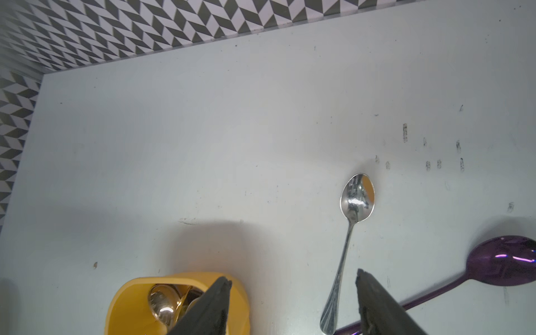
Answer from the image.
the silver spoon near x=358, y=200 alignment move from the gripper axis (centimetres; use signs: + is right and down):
8.7, 3.4
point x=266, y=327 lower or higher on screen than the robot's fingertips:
lower
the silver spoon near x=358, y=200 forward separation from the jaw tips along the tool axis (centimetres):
11.8
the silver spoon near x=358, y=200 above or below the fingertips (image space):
above
